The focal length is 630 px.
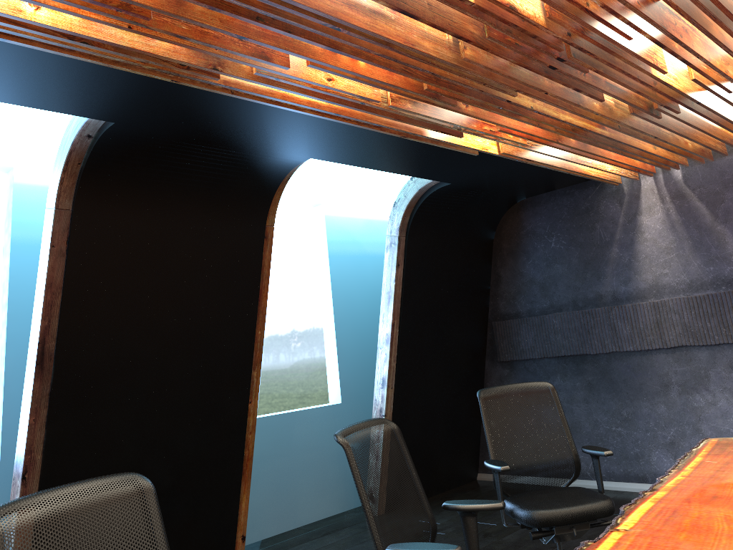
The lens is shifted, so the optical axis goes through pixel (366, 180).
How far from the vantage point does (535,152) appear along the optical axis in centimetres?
496

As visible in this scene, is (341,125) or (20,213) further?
(20,213)

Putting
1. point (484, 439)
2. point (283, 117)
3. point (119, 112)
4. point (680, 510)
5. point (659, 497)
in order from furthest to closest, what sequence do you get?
point (484, 439) → point (283, 117) → point (119, 112) → point (659, 497) → point (680, 510)

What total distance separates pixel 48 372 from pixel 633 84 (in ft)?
13.5

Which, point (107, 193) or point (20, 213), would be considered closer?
point (107, 193)

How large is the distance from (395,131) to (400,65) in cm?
97

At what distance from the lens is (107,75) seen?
3.22 m

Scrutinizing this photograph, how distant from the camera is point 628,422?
242 inches

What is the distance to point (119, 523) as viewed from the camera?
78.8 inches

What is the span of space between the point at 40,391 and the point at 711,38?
14.7 feet

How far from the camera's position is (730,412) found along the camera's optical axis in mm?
5537

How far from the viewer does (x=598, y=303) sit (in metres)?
6.50

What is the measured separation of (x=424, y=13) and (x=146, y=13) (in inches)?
46.1

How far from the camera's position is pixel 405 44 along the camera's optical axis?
298cm

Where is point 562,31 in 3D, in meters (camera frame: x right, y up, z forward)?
(0.97, 0.73, 3.09)

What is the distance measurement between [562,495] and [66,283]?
11.2 feet

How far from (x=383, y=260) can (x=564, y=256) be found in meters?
2.20

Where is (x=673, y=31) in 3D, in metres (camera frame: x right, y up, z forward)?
(1.57, 0.77, 3.21)

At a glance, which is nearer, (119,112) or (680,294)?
(119,112)

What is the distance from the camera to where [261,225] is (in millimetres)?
5177

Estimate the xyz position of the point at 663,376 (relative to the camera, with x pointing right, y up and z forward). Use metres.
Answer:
(2.83, -1.86, 5.96)

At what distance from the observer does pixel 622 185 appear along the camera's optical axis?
6.46 meters

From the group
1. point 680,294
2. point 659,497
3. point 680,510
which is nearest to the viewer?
point 680,510
